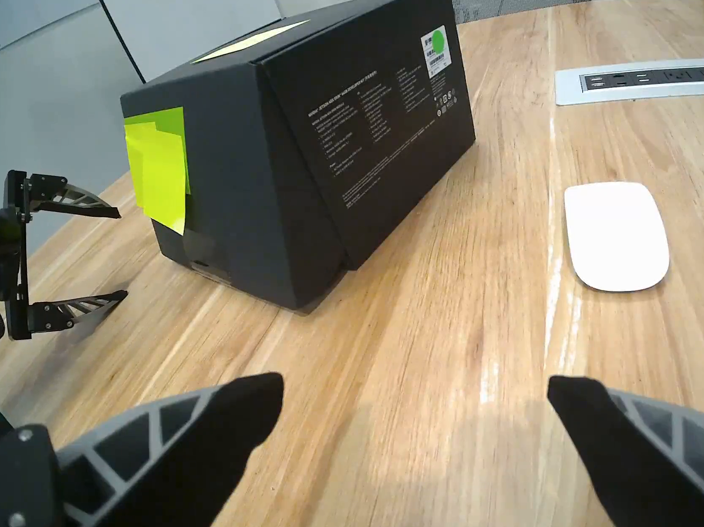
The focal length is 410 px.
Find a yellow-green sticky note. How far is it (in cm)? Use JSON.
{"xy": [154, 136], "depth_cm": 30.4}
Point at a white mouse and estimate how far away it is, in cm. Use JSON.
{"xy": [619, 246], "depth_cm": 24.6}
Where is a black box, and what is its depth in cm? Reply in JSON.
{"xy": [323, 127], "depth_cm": 25.4}
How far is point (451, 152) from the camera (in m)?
0.380
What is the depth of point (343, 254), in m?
0.296
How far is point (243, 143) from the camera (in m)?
0.239
